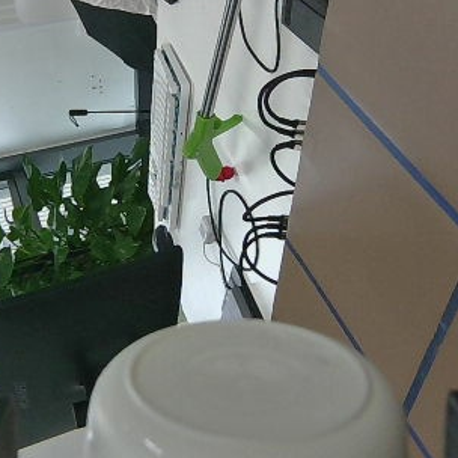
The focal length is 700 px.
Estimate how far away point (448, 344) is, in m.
0.562
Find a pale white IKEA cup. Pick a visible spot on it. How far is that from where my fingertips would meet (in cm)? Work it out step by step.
Where the fingertips would meet: at (224, 408), depth ≈ 16.0 cm
Pale white IKEA cup: at (249, 419), depth ≈ 12.0 cm
Forward = object depth - fingertip depth = 12.0 - 16.0 = -4.0 cm
Right of the fingertips ≈ 0.1 cm
Down from the fingertips ≈ -1.3 cm
Total distance = sqrt(forward^2 + right^2 + down^2) = sqrt((-4.0)^2 + 0.1^2 + (-1.3)^2) = 4.2 cm
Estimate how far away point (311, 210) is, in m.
0.743
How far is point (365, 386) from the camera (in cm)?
12.4
